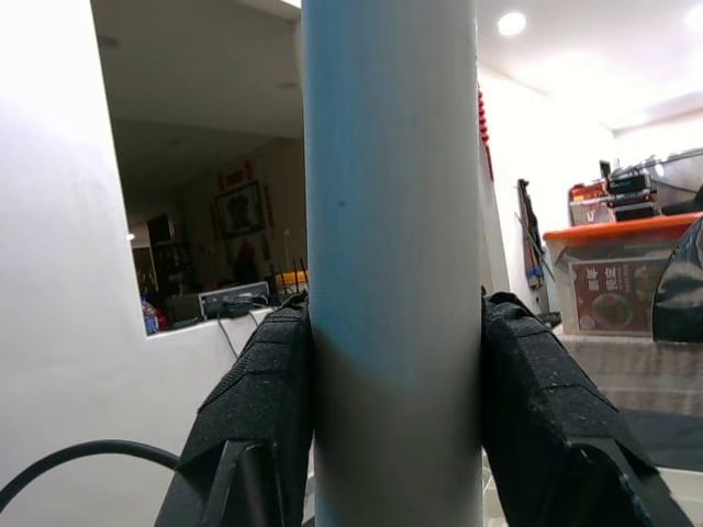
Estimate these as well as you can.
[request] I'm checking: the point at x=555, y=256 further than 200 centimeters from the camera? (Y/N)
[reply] N.
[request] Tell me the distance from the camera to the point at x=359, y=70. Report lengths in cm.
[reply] 7.2 centimeters.
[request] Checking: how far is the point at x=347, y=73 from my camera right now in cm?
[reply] 7.3 centimeters.
